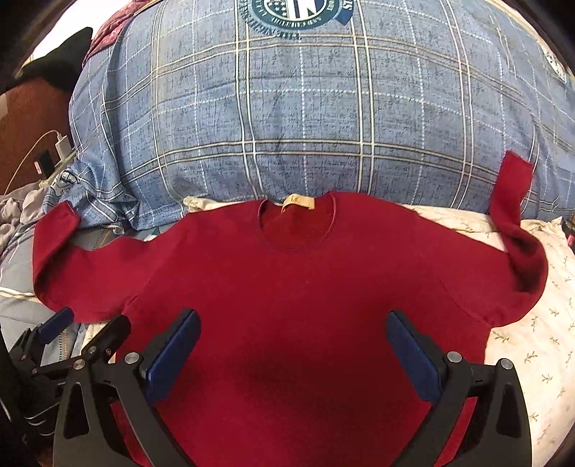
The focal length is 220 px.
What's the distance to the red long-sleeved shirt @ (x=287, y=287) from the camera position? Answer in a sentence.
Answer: The camera is 19.3 centimeters from the red long-sleeved shirt @ (x=287, y=287).
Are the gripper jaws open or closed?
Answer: The gripper jaws are open.
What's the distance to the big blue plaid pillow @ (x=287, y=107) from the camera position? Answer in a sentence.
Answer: It's about 23.5 centimeters away.
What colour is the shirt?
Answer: The shirt is dark red.
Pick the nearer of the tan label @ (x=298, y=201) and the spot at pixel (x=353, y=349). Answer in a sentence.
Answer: The spot at pixel (x=353, y=349) is the nearer one.
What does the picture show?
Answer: A long-sleeved top is spread out on a patterned cloth in front of a large cushion, with black gripper jaws at the lower edges.
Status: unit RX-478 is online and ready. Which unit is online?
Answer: Unit RX-478 is online.
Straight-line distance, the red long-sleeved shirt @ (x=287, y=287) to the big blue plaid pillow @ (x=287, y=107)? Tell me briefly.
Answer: About 21.2 centimeters.
